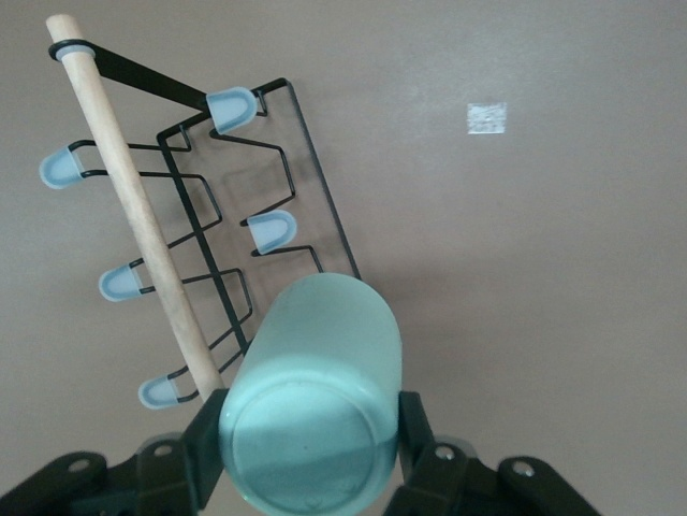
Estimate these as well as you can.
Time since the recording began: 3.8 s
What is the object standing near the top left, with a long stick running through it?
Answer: It's a black wire rack with pale blue tips on its hooks, probably for holding mugs or cups.
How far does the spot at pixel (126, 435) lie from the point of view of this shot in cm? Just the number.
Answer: 44.8
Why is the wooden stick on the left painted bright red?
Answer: It isn't red; it's a pale, natural wood colour.
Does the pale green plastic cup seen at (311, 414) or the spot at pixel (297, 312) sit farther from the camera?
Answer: spot at pixel (297, 312)
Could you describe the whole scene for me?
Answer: A black gripper holds a smooth, pale blue-green cup over a plain greyish-beige surface. Behind it is a black wire rack with light blue tips and a pale wooden rod. A small whitish square sits on the surface off to the right.
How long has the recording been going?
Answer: 3.8 seconds
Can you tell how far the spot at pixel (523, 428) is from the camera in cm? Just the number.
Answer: 37.8
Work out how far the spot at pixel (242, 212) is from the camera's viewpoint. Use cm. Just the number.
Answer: 38.2
